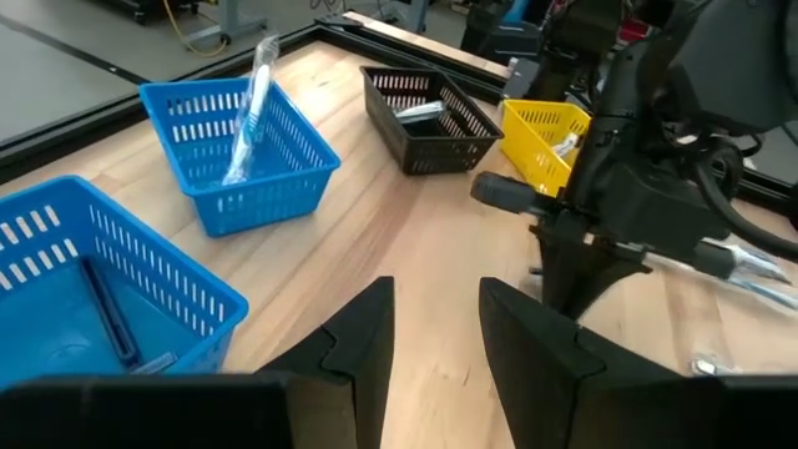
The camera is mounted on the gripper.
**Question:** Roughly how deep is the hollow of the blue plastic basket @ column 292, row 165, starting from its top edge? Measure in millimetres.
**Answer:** 59

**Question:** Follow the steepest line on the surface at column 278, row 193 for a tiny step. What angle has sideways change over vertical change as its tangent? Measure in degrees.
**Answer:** 11

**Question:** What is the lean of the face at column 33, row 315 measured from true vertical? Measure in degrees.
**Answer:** 88

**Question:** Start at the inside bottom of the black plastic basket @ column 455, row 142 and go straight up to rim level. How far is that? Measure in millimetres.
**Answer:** 48

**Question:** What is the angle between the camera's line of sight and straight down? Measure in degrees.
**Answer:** 48

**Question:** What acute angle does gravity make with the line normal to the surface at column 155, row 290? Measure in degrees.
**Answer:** 80

